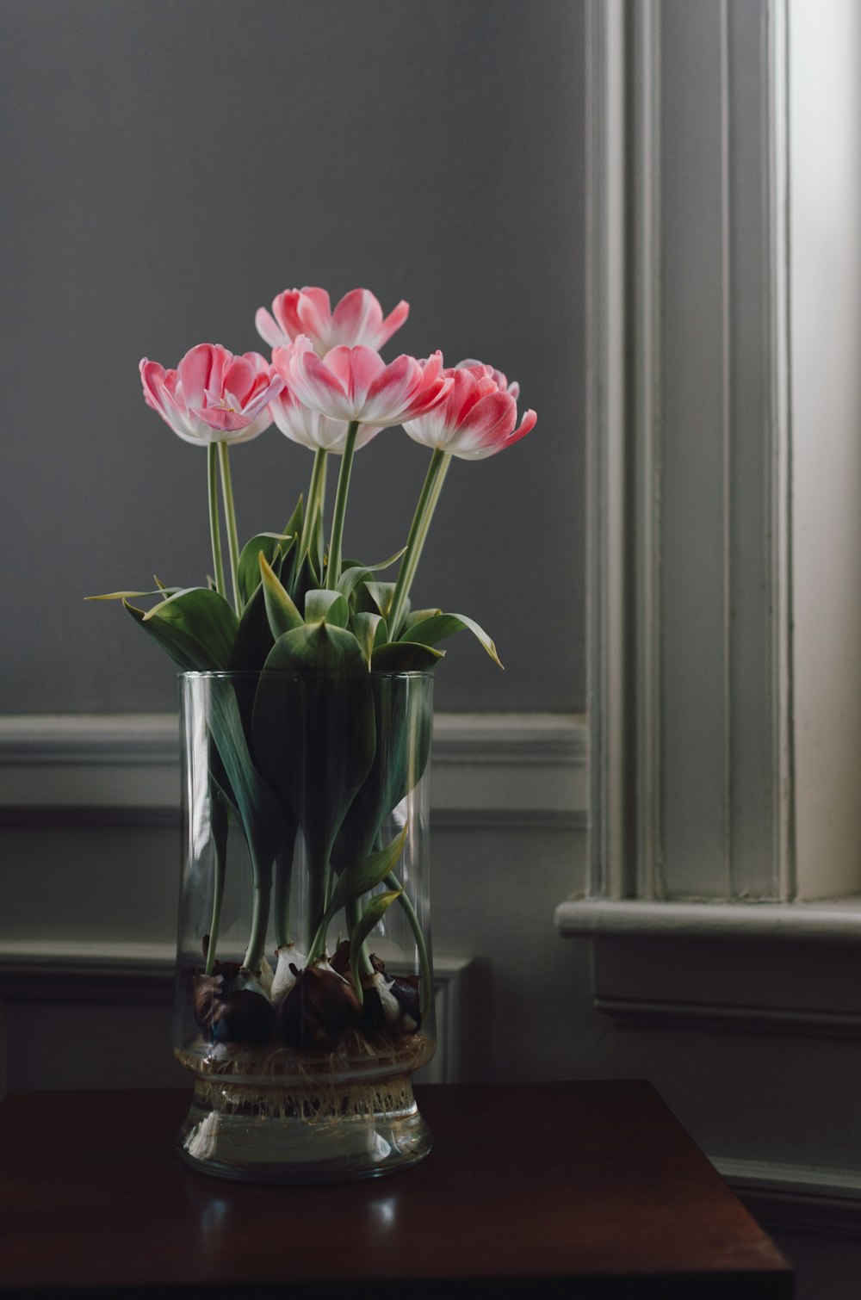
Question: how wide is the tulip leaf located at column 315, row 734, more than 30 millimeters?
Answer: yep

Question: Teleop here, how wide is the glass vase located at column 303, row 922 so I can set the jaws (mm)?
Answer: 135 millimeters

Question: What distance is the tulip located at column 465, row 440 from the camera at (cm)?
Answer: 97.8 centimeters

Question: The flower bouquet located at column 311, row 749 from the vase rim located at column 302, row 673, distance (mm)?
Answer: 42 millimeters

